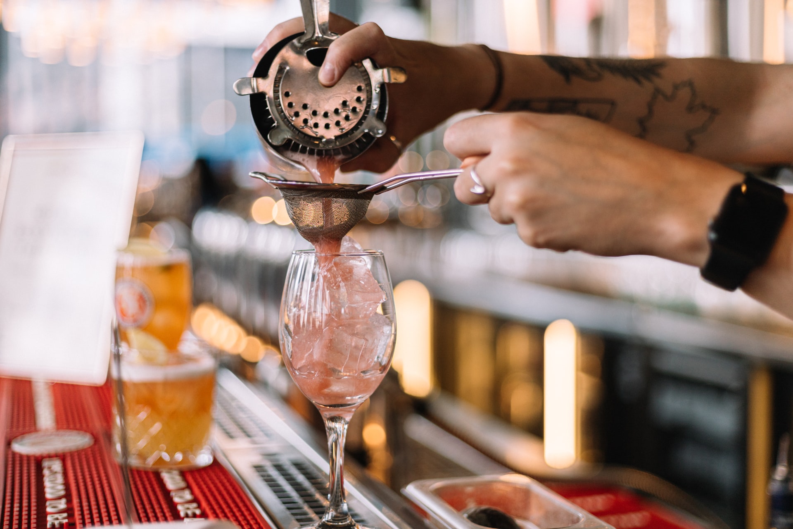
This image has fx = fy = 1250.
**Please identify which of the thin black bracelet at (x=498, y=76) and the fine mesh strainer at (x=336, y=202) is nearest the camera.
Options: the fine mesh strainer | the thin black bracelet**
the fine mesh strainer

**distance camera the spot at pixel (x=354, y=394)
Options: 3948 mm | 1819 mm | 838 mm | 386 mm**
838 mm

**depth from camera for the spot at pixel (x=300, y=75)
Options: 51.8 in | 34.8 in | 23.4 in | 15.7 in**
34.8 in

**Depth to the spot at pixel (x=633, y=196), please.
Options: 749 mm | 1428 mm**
749 mm

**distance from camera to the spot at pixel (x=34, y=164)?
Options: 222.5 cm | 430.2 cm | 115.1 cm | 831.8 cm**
115.1 cm

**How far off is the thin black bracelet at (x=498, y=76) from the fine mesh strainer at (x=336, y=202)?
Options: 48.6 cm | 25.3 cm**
25.3 cm

